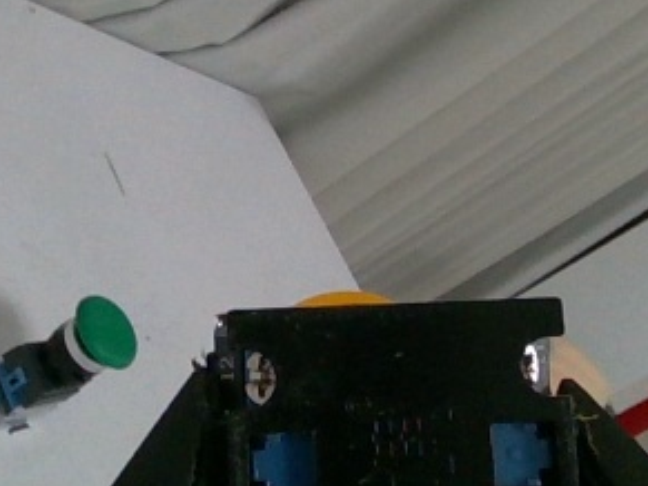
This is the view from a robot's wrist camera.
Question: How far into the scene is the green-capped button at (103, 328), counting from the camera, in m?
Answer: Approximately 0.430 meters.

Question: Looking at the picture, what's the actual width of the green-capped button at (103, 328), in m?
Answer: 0.040 meters wide.

